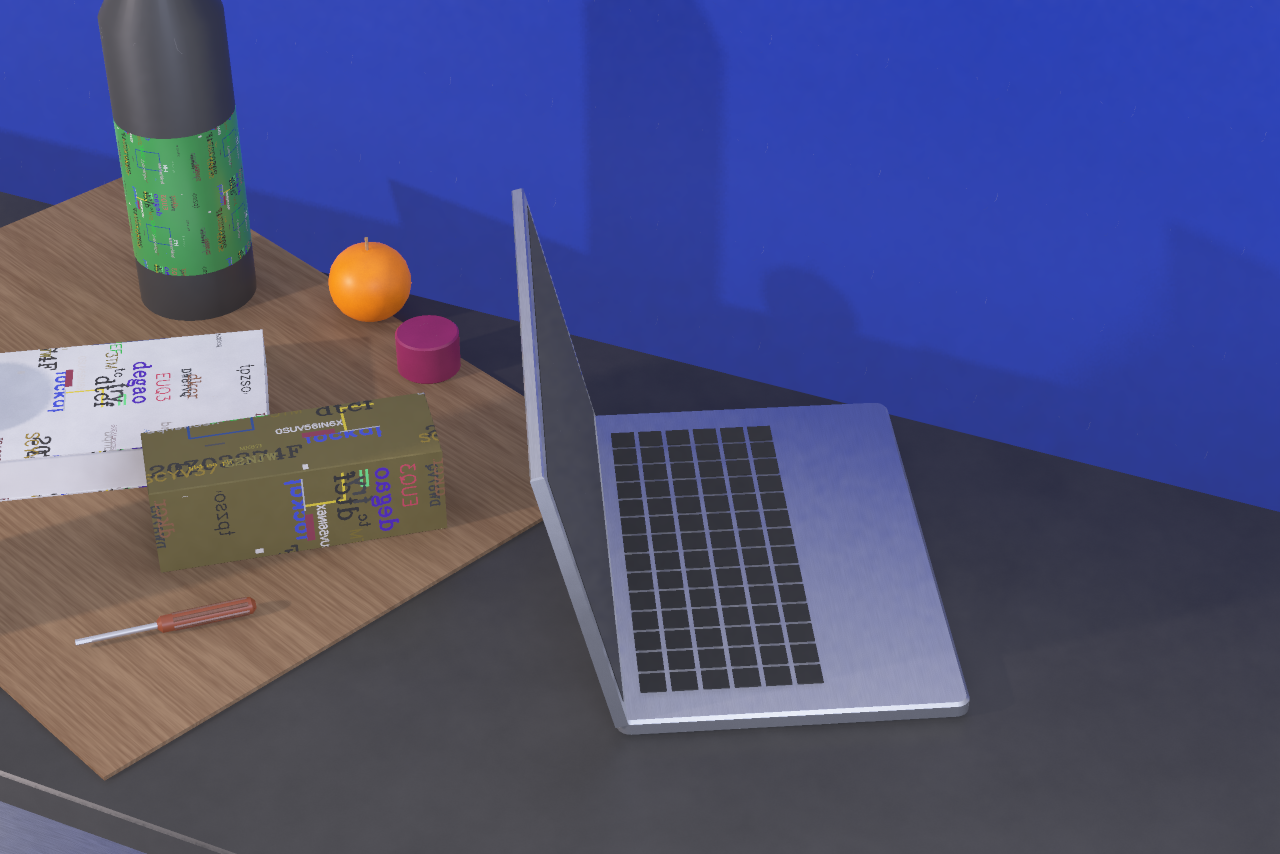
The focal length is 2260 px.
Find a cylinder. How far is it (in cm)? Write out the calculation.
Location: (428, 349)
Edges: (425, 315), (430, 383)
Span in pixels = sqrt((430 - 425)^2 + (383 - 315)^2) = 68 px
True span ≈ 5.2 cm
Depth = focal length * true span / span in pixels = 2260 * 5.2 / 68 = 172.8 cm
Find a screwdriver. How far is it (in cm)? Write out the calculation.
Location: (186, 619)
Edges: (75, 642), (255, 604)
Span in pixels = sqrt((255 - 75)^2 + (642 - 604)^2) = 184 px
True span ≈ 11.2 cm
Depth = focal length * true span / span in pixels = 2260 * 11.2 / 184 = 137.6 cm
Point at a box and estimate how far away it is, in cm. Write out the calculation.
Location: (294, 481)
Edges: (150, 503), (442, 458)
Span in pixels = sqrt((442 - 150)^2 + (503 - 458)^2) = 295 px
True span ≈ 18.7 cm
Depth = focal length * true span / span in pixels = 2260 * 18.7 / 295 = 143.3 cm
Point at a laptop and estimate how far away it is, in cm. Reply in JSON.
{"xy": [731, 549], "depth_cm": 146.6}
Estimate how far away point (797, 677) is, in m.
1.367
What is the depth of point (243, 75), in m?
2.074
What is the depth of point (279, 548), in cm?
147.5
